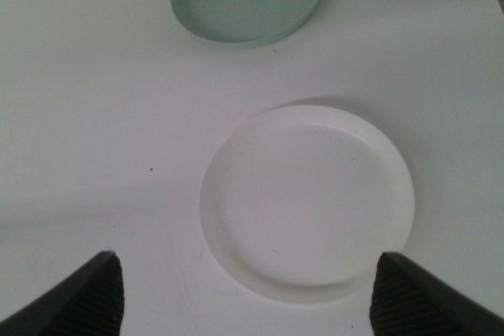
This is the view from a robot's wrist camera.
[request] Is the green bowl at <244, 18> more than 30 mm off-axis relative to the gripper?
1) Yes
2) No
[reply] 1
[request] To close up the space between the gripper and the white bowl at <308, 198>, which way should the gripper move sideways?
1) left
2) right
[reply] 2
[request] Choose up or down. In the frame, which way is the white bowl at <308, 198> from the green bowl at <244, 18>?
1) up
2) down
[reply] 2
